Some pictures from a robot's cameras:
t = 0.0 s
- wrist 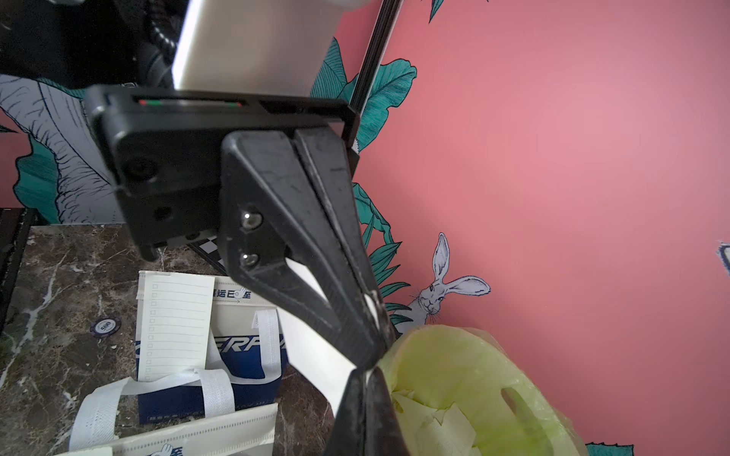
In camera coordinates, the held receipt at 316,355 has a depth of one hundred fourteen millimetres.
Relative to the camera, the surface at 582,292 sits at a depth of four hundred forty-two millimetres.
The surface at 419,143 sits six hundred sixty-two millimetres from the camera.
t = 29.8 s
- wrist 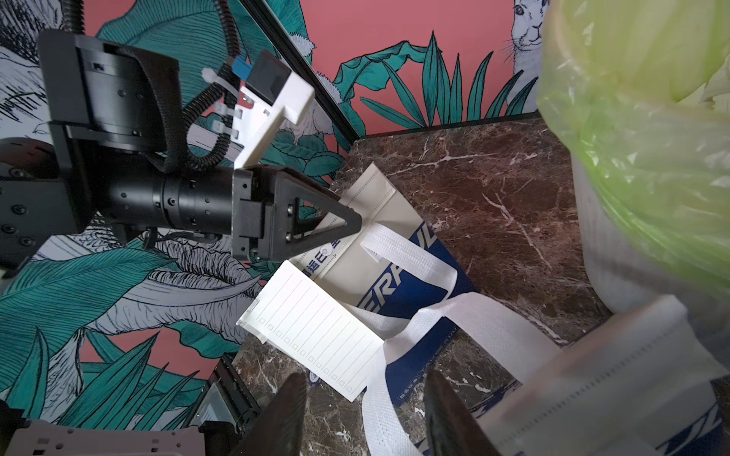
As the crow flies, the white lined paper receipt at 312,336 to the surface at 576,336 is three hundred fifteen millimetres.
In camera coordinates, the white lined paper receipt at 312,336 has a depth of two hundred forty-nine millimetres.
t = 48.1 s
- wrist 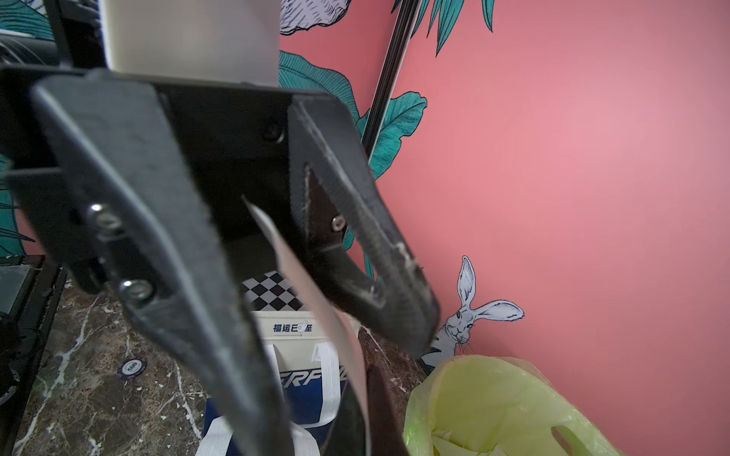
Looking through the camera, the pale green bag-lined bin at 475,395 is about three hundred eighty-three millimetres away.
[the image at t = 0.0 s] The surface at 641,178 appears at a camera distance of three hundred eighty-four millimetres.
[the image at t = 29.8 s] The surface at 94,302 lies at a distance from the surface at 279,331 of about five hundred six millimetres.
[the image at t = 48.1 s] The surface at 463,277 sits six hundred nineteen millimetres from the camera.
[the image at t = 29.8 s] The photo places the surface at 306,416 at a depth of four hundred sixty-three millimetres.
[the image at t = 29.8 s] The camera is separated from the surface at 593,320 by three hundred eight millimetres.
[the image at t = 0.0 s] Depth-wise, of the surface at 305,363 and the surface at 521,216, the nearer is the surface at 305,363.
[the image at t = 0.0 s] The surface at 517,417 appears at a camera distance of three hundred seventy-three millimetres.
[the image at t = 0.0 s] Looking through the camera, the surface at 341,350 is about eighty-nine millimetres away.
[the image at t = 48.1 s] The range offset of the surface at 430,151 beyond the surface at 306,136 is five hundred ninety-three millimetres.
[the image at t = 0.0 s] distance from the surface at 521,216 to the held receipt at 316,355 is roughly five hundred twenty-two millimetres
